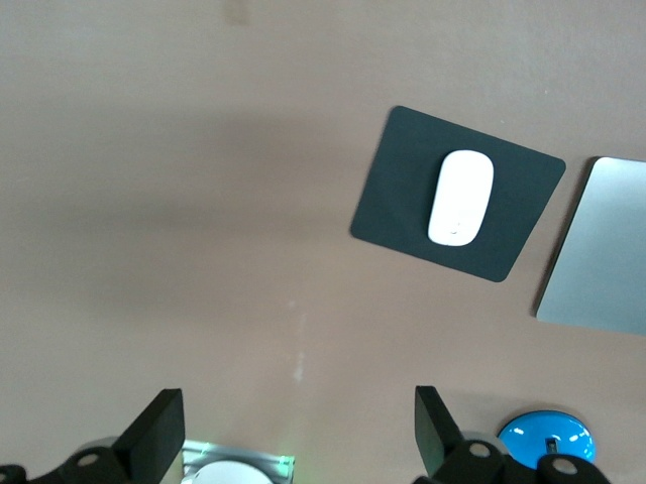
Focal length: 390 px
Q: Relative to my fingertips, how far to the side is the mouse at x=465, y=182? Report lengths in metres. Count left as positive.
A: -0.16
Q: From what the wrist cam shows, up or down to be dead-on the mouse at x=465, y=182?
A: up
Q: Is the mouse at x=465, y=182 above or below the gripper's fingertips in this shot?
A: above
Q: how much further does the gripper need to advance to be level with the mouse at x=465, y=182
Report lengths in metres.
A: 0.27
